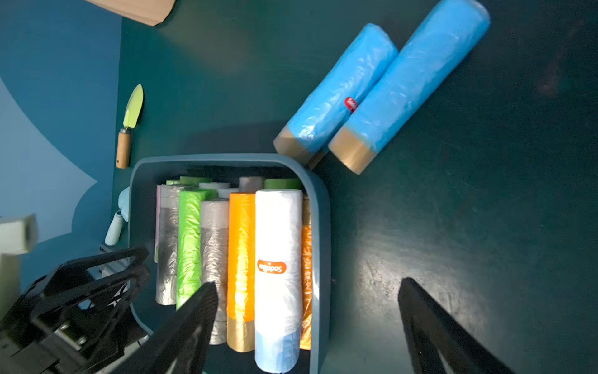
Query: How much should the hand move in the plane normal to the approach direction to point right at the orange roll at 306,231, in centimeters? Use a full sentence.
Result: It's 0.2 cm to the right and 4.4 cm down in the gripper's frame.
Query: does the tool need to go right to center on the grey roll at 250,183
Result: No
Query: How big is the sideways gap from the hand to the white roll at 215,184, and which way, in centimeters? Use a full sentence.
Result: Lining my fingers up with the white roll at 215,184 takes a sideways move of 12.5 cm to the left.
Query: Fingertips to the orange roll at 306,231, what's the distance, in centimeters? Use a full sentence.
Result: Distance from the claw tips to the orange roll at 306,231 is estimated at 10.6 cm.
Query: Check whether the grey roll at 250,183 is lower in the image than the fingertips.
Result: No.
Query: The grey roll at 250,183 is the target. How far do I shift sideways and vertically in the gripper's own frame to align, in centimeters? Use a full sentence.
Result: Move the gripper 6.6 cm to the left and 3.4 cm down.
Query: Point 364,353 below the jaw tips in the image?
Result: Yes.
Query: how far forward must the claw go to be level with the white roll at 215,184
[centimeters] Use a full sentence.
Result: Along where the gripper points, the separation between its tips and the white roll at 215,184 is 20.2 cm.
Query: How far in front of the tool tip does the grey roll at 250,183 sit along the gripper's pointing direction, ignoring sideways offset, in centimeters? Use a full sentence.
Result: Depth-wise, along the approach, the grey roll at 250,183 lies in front of the fingers by 16.9 cm.
